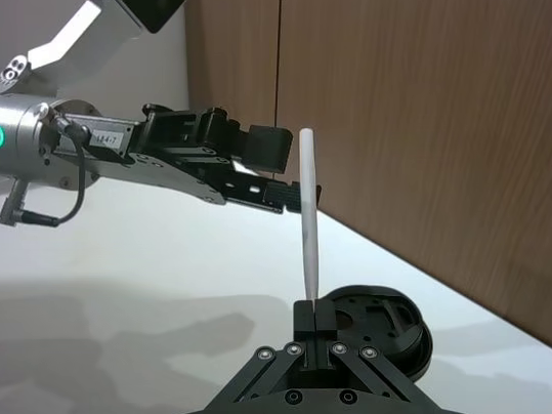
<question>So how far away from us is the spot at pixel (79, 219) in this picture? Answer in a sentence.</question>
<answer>That's 0.595 m.</answer>
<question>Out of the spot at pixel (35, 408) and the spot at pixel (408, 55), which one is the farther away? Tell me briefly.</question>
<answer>Looks like the spot at pixel (408, 55).</answer>
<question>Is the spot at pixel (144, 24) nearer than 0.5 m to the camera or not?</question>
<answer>yep</answer>
